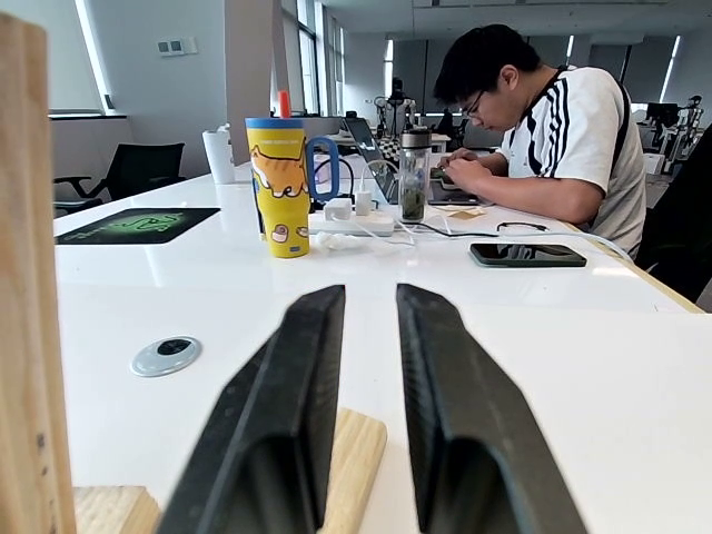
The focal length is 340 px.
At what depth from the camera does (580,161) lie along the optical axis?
686mm

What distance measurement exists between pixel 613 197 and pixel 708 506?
0.81m

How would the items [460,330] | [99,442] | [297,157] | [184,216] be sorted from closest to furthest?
[460,330]
[99,442]
[297,157]
[184,216]

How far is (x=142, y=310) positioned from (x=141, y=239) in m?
0.31

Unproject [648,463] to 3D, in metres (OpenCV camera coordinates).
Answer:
(0.184, 0.117, 0.216)

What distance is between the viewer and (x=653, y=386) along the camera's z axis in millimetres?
279

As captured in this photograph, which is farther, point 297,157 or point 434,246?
point 434,246

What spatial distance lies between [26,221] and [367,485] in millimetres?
191

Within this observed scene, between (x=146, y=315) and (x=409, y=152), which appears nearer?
(x=146, y=315)

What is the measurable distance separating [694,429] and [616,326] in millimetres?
140

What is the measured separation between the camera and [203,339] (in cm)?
34.3

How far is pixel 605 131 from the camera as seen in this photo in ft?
2.21

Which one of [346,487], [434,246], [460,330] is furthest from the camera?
[434,246]

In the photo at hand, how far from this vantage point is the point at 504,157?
1.01m

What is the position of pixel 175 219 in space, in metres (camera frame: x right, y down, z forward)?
(-0.420, -0.142, 0.759)

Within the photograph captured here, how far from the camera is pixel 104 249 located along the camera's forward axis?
0.59 m

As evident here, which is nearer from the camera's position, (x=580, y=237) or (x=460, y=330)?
(x=460, y=330)

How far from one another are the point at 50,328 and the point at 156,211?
0.83m

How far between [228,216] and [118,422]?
616 mm

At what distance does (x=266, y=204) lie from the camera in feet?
1.67

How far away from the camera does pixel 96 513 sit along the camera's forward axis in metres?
0.17

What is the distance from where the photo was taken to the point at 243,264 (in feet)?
1.73

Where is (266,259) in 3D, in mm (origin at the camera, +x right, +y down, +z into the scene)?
(-155, -38, 545)
